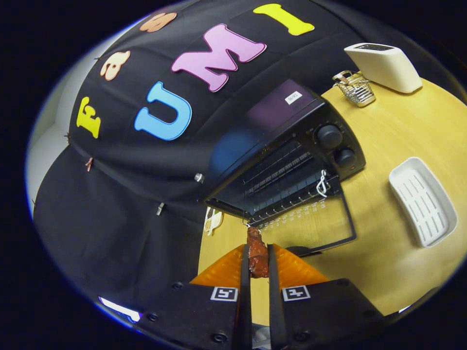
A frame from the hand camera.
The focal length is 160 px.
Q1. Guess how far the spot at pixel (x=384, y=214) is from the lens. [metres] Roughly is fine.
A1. 0.17 m, roughly.

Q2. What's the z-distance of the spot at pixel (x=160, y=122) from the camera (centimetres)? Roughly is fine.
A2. Depth: 73 cm.

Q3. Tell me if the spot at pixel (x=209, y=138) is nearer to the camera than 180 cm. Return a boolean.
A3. True

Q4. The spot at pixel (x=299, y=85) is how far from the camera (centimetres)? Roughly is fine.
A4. Roughly 24 cm from the viewpoint.

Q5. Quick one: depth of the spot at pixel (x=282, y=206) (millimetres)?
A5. Roughly 335 mm from the viewpoint.

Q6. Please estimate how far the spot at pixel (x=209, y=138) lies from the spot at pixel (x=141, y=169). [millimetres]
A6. Close to 527 mm.

